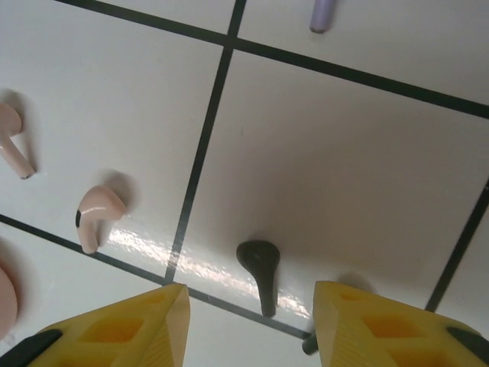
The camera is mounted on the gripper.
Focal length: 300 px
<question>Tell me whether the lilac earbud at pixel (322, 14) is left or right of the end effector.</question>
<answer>right</answer>
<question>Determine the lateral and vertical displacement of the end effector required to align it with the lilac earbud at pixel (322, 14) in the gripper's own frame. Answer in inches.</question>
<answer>right: 0.9 in, then up: 3.1 in</answer>
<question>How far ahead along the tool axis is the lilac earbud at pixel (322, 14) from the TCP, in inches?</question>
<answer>1.7 in</answer>
